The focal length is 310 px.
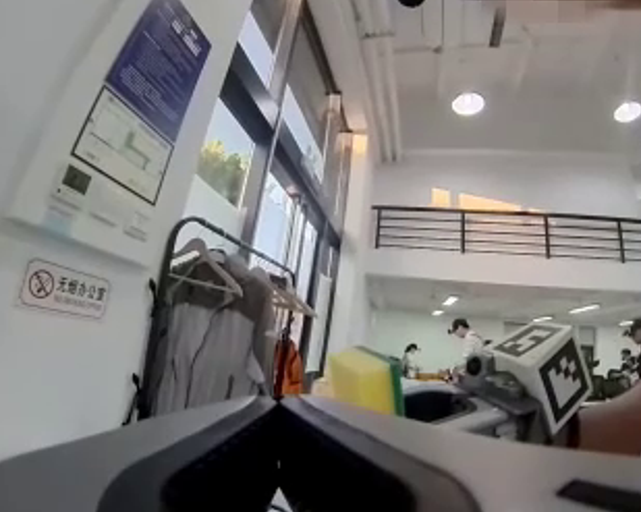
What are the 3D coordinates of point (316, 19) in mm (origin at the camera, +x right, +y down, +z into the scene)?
(30, -2716, 3085)

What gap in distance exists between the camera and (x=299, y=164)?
8.855 feet

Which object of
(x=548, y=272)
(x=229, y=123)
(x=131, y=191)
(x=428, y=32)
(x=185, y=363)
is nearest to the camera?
(x=131, y=191)

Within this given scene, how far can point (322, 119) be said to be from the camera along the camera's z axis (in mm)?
3912

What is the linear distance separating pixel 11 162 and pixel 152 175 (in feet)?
1.333

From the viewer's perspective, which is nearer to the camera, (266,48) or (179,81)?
(179,81)

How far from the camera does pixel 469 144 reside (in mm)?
4875

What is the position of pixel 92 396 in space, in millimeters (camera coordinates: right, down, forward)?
(-619, 409, 702)

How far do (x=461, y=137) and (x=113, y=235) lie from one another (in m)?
5.389

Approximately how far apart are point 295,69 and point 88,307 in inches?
122.41

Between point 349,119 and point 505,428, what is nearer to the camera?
point 505,428

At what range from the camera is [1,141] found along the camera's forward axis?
43.5cm

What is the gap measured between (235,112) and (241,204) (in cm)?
63.0

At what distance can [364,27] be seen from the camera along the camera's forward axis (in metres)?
3.327

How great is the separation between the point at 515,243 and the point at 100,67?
17.716 ft

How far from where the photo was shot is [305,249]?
3364 mm

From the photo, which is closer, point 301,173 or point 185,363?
point 185,363

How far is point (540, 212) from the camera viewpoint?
179.96 inches

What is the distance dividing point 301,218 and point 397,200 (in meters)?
2.632

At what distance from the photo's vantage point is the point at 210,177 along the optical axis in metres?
1.744

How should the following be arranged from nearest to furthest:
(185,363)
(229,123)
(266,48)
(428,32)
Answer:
1. (185,363)
2. (229,123)
3. (266,48)
4. (428,32)

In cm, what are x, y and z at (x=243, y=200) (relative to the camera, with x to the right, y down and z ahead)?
(-52.8, -38.9, 210.7)

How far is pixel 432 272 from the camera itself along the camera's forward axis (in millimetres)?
4774
